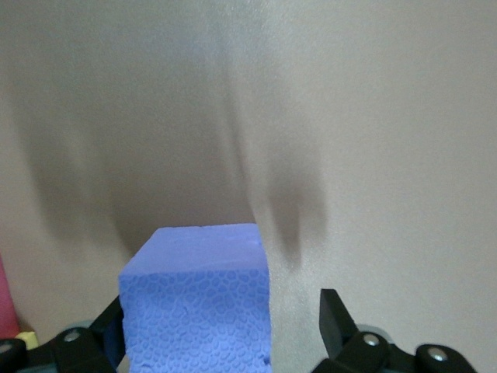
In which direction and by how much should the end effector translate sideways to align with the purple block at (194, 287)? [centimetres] Left 1.2 cm
